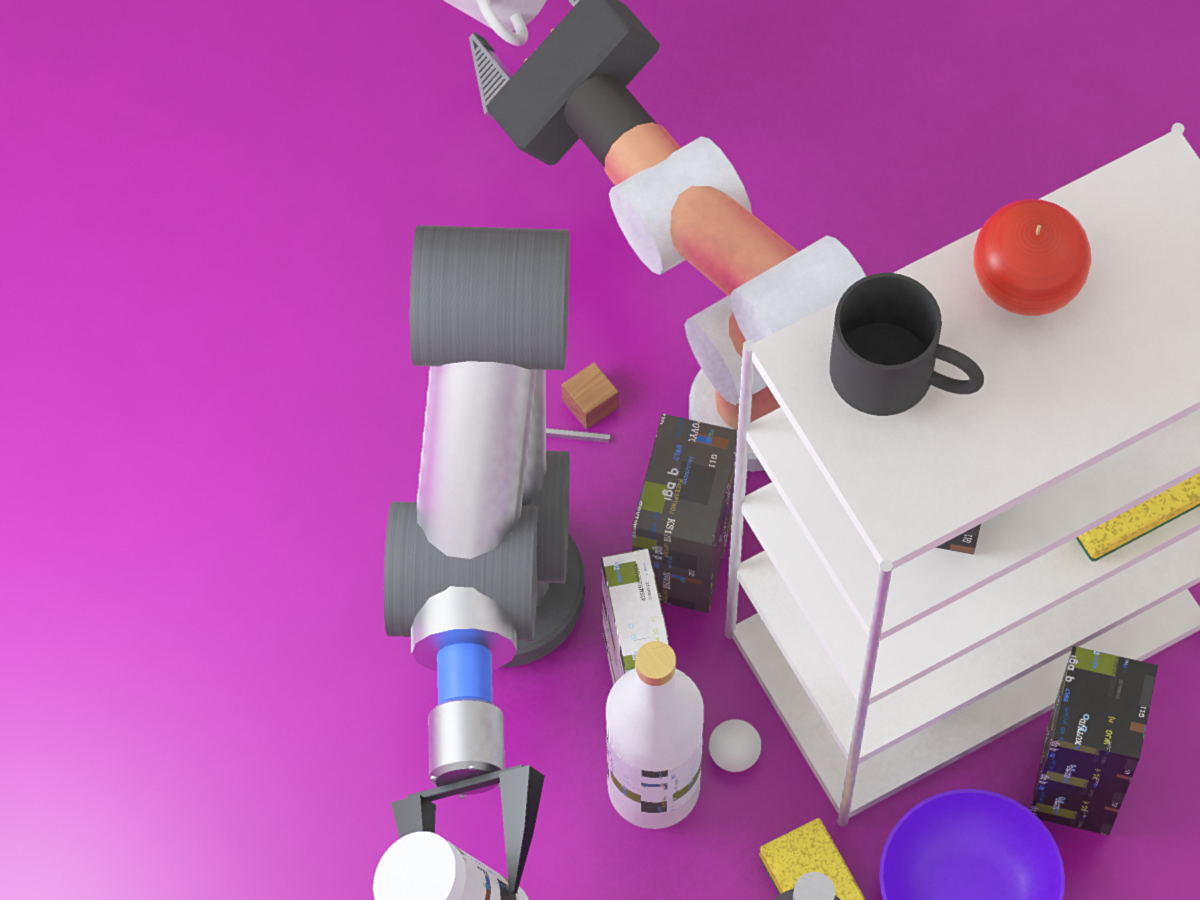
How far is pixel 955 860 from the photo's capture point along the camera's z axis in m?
3.010

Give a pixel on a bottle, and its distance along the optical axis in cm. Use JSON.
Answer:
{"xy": [654, 740], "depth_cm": 284.3}

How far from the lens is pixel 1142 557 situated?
2810 mm

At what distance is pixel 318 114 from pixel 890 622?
2.970 feet

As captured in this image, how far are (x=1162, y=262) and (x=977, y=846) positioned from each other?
629mm

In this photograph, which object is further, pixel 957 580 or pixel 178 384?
pixel 178 384

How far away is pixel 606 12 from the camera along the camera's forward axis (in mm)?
3058

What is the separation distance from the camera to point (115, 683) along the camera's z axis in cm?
308.1

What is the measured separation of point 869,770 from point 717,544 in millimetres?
224

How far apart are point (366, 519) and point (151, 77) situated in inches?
18.63

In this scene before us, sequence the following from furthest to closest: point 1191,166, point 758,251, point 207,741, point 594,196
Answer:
point 594,196
point 207,741
point 758,251
point 1191,166

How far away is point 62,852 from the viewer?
302.4 centimetres

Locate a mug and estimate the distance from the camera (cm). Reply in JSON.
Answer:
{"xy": [892, 346], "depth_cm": 256.0}

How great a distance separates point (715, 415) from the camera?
10.281 ft

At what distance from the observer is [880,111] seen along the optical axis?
3.287 metres

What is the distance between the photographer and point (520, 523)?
285.5cm

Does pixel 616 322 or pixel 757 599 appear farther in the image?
pixel 616 322

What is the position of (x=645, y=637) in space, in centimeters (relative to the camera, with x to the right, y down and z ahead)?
(3.6, 14.7, 290.4)

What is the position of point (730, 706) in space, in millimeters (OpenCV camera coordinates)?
(108, 213, 3068)
